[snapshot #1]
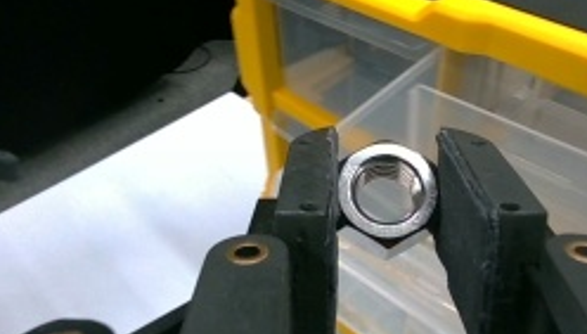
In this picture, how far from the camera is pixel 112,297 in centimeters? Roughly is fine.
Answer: Around 49 cm.
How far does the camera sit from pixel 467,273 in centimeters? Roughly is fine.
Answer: Estimated at 8 cm.
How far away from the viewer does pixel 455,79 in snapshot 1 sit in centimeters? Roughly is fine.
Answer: Depth: 21 cm.
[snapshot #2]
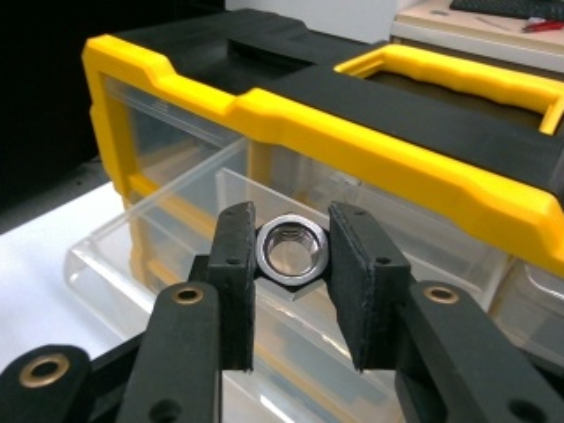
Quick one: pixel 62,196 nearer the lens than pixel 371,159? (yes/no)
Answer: no
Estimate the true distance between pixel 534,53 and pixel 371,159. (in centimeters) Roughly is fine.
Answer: It's about 116 cm.
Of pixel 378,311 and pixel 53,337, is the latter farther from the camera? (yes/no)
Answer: yes
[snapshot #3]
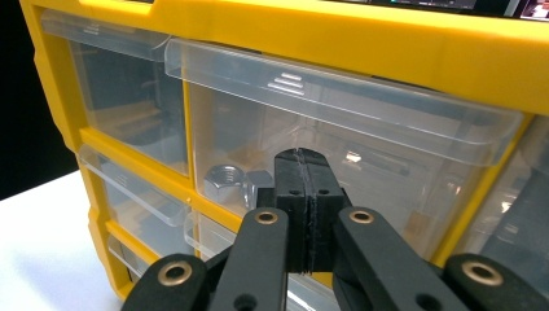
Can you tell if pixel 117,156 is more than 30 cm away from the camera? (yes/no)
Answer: no
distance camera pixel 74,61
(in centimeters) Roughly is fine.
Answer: That's 19 cm.
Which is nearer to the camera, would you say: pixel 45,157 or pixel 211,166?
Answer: Pixel 211,166 is the nearer one.
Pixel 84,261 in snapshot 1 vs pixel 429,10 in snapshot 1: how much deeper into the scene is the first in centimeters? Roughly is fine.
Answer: Pixel 84,261 in snapshot 1 is 32 cm farther back.
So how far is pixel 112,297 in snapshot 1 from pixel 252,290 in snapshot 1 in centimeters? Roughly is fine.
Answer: Approximately 46 cm.
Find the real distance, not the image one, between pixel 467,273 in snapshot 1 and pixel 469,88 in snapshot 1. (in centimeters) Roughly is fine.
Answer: Looks like 15 cm.
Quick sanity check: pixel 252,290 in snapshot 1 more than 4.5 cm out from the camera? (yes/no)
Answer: yes
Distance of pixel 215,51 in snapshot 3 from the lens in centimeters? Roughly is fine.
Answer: Around 11 cm.
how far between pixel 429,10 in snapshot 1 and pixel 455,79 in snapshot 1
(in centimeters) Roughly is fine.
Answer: Roughly 3 cm in a straight line.
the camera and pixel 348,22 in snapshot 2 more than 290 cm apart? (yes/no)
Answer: no
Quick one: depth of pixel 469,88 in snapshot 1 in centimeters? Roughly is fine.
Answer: Approximately 21 cm.
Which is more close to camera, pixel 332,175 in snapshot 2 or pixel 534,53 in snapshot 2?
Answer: It's pixel 332,175 in snapshot 2.
